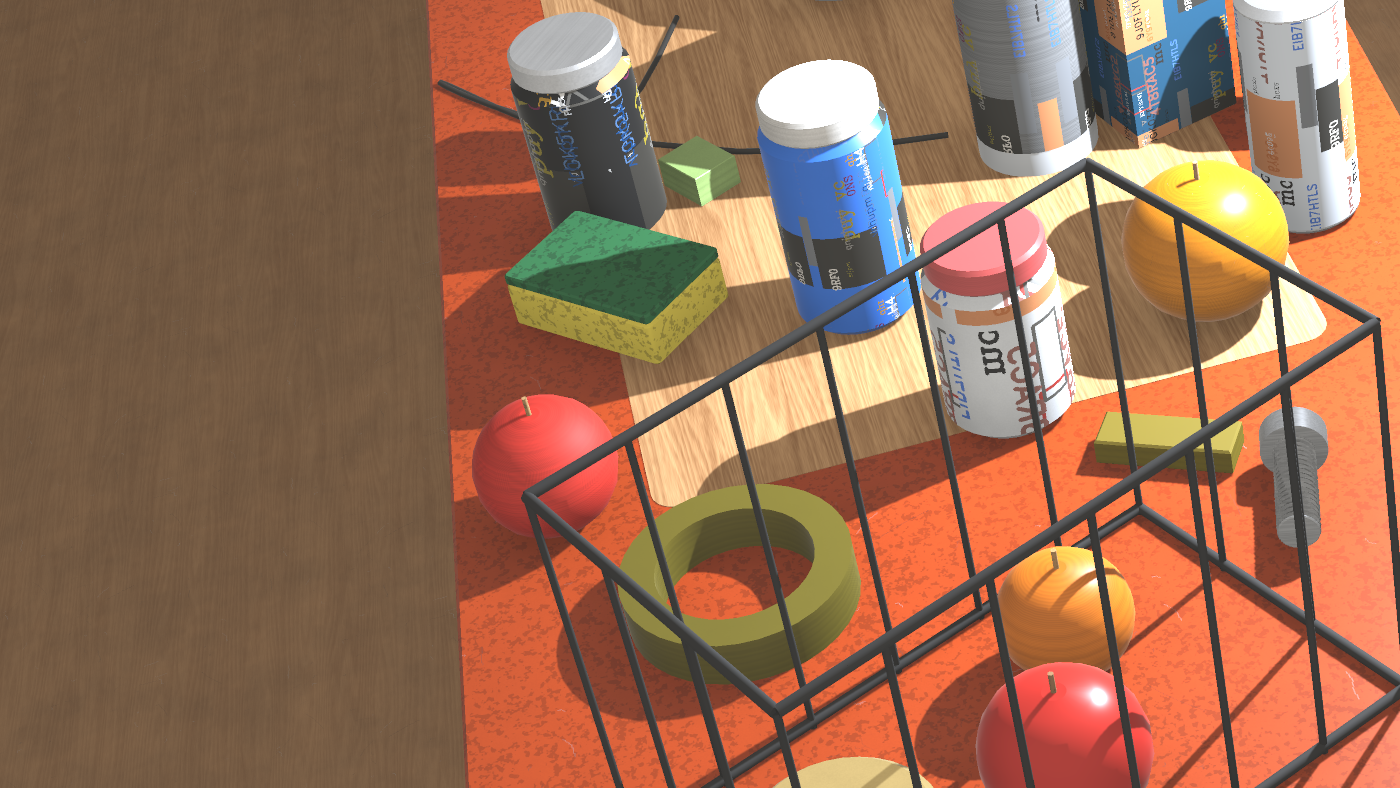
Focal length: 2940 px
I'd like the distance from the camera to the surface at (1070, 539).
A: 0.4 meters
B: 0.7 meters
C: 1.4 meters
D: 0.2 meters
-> C: 1.4 meters
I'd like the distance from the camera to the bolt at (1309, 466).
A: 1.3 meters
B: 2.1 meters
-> A: 1.3 meters
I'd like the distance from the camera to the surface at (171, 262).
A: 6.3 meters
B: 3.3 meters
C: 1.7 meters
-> B: 3.3 meters
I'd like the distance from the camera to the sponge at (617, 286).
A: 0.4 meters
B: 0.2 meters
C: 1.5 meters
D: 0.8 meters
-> C: 1.5 meters
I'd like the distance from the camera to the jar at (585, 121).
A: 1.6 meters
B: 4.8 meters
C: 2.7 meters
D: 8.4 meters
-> A: 1.6 meters
